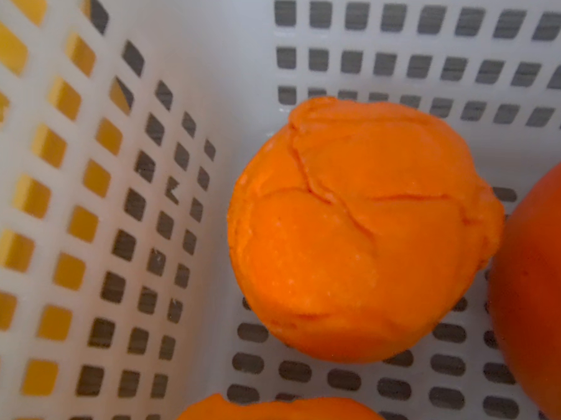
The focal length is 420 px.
[request] Which half of the photo, left or right, would you crop off to get rid of the bare bumpy-skinned orange at (366, 217)? Return JSON.
[reply] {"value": "right"}
[request] To tow the bare bumpy-skinned orange at (366, 217) closer to the centre of the photo, which side of it should the rope be tied to, left or right? Return JSON.
[reply] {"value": "left"}
